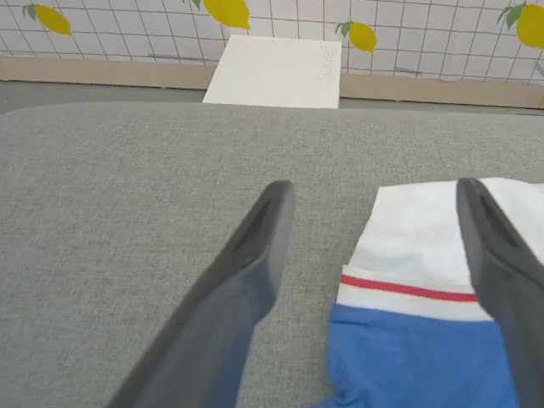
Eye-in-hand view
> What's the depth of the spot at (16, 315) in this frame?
That's 24.9 cm.
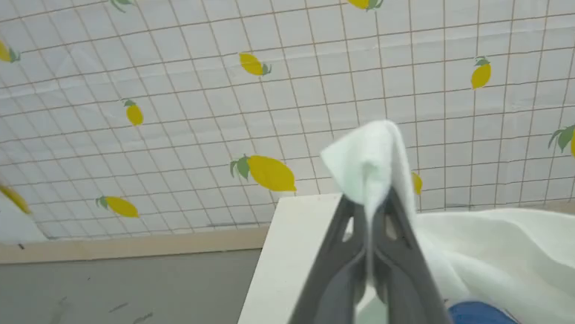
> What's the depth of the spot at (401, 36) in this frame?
That's 52.8 cm.
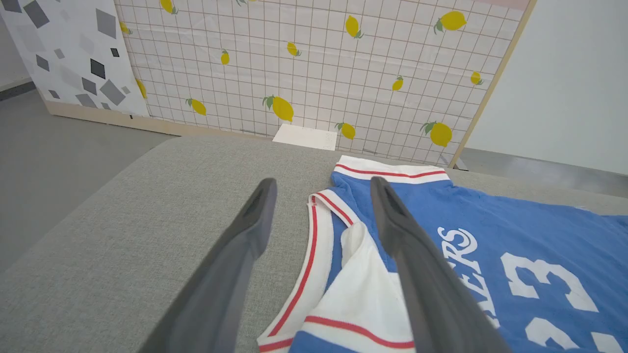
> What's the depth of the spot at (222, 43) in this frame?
That's 79.8 cm.
